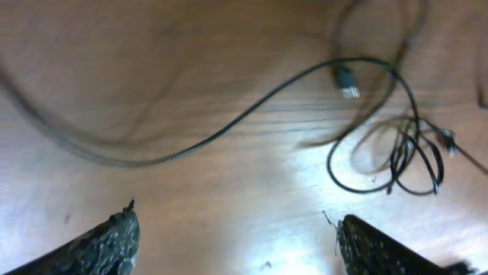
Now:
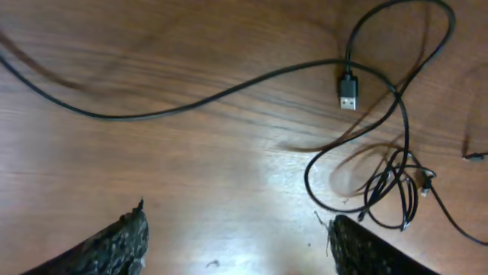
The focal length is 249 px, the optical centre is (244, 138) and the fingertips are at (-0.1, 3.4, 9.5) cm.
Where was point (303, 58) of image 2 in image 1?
[300, 66]
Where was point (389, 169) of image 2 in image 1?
[406, 139]
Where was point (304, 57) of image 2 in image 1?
[301, 65]
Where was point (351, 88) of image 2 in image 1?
[348, 80]
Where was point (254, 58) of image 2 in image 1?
[257, 78]
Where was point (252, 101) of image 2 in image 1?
[264, 115]
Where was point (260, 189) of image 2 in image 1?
[290, 189]
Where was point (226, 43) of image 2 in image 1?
[230, 73]
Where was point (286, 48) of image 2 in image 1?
[283, 62]
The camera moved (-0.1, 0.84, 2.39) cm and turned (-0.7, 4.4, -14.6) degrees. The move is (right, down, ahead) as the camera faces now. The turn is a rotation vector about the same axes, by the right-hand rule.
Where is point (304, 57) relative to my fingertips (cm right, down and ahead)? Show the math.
In image 1: (301, 65)
Lens distortion: small
Without the rotation = (301, 65) rotated by (0.7, -4.4, 14.6) degrees = (298, 77)
Parallax in y = 77 - 57 = 20 px
Pixels from centre = 77 - 138 = -61 px
Depth = (focal length * move down - pixels from centre * move ahead) / parallax = (249 * 0.84 - (-61) * 2.39) / 20 = (209.16 - (-145.79)) / 20 = 354.95 / 20 = 17.7 cm
Right of the camera = (x - centre x) * depth / focal length = (304 - 244) * 17.7 / 249 = 4.3 cm
Down from the camera = (y - centre y) * depth / focal length = (57 - 138) * 17.7 / 249 = -5.8 cm
Offset = (right, down, depth) - fingertips = (4.3, -5.8, 17.7) - (-0.1, 3.4, 9.5) = (4.4, -9.2, 8.2) cm
Between the fingers? no
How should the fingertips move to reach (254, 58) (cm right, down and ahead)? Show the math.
In image 1: (257, 78)
Lens distortion: small
Without the rotation = (257, 78) rotated by (0.7, -4.4, 14.6) degrees = (253, 78)
Parallax in y = 78 - 58 = 20 px
Pixels from centre = 78 - 138 = -60 px
Depth = (focal length * move down - pixels from centre * move ahead) / parallax = (249 * 0.84 - (-60) * 2.39) / 20 = (209.16 - (-143.4)) / 20 = 352.56 / 20 = 17.6 cm
Right of the camera = (x - centre x) * depth / focal length = (254 - 244) * 17.6 / 249 = 0.7 cm
Down from the camera = (y - centre y) * depth / focal length = (58 - 138) * 17.6 / 249 = -5.7 cm
Offset = (right, down, depth) - fingertips = (0.7, -5.7, 17.6) - (-0.1, 3.4, 9.5) = (0.8, -9.1, 8.1) cm
Between the fingers? no
